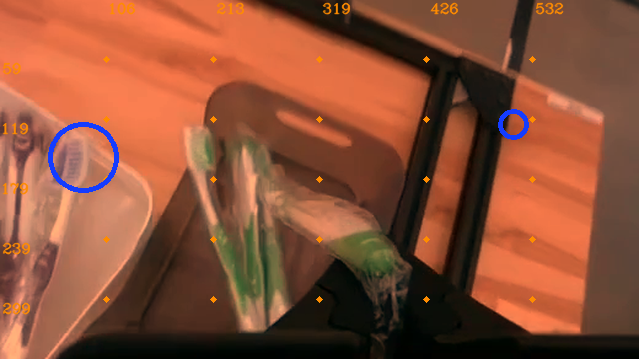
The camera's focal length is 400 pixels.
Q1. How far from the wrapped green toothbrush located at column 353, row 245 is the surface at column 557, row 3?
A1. 200.5 cm

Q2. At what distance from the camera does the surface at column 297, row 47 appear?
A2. 37.4 cm

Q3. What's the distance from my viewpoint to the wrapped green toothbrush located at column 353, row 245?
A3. 9.5 cm

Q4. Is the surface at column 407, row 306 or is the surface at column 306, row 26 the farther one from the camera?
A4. The surface at column 306, row 26

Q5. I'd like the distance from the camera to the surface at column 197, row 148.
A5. 25.8 cm

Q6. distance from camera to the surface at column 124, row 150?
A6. 32.1 cm

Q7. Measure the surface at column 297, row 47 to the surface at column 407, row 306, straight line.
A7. 34.0 cm

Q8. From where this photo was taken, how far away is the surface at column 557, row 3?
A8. 165.3 cm

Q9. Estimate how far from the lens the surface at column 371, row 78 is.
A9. 38.0 cm

